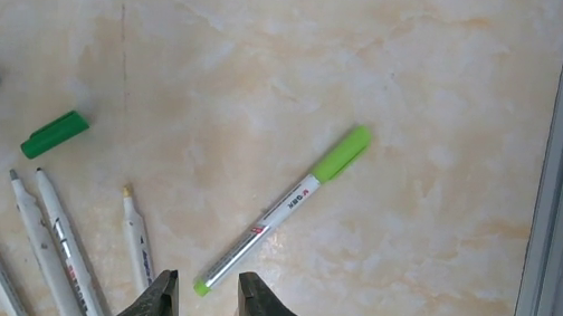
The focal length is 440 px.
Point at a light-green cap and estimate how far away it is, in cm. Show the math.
Location: (356, 142)
Edges: (317, 178), (369, 131)
Span in pixels = √((369 - 317)² + (178 - 131)²) = 70 px
Physical span ≈ 4.2 cm
Depth = focal length × physical span / span in pixels = 440 × 4.2 / 70 = 26.4 cm
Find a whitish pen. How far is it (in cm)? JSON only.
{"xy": [40, 240], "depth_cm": 26.3}
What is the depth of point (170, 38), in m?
0.266
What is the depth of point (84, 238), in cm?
27.2
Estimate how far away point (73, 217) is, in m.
0.271
